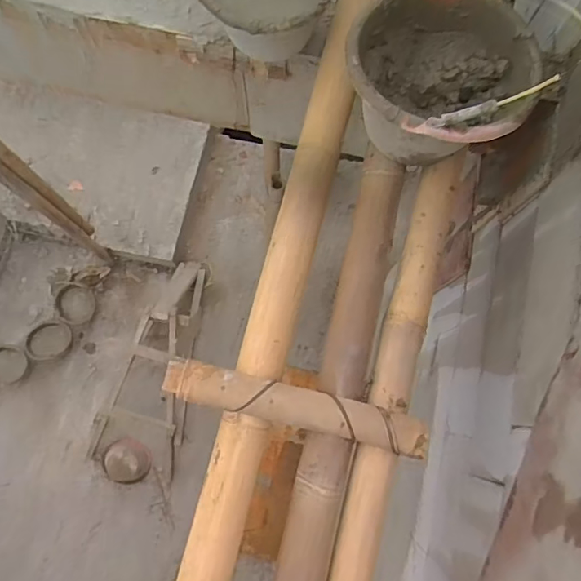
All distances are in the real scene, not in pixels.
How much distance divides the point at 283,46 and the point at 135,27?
1.035ft

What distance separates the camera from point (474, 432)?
115.3 centimetres

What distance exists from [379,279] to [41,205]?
2123 millimetres

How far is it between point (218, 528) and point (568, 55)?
109.2 cm

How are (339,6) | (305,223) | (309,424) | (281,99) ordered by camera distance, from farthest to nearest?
(281,99) > (339,6) > (305,223) > (309,424)

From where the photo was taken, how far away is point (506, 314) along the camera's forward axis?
1123 millimetres

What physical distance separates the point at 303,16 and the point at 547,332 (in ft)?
2.250

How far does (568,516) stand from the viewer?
722 mm

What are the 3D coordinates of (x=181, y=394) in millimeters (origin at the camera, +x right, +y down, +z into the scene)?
(-173, 165, 829)

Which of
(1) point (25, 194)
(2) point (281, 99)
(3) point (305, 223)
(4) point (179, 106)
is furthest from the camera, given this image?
(1) point (25, 194)

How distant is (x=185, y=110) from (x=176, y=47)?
28.8 cm

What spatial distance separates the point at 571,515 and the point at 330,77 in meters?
0.780

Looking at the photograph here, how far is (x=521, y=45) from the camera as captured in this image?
0.803m

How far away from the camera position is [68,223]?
272.8 centimetres

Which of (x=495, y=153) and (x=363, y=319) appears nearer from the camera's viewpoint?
(x=363, y=319)

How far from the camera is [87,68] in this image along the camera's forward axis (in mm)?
1275

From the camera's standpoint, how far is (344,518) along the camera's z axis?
0.838 m

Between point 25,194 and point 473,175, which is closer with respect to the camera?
point 473,175

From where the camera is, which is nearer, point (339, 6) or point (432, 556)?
point (339, 6)

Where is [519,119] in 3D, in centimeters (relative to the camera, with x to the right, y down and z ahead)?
(33.9, -25.3, 77.2)

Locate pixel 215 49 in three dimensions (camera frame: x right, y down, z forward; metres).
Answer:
(-0.157, -0.506, 1.085)

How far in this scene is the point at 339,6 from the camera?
103.1 cm

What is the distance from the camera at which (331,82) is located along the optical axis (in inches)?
36.46
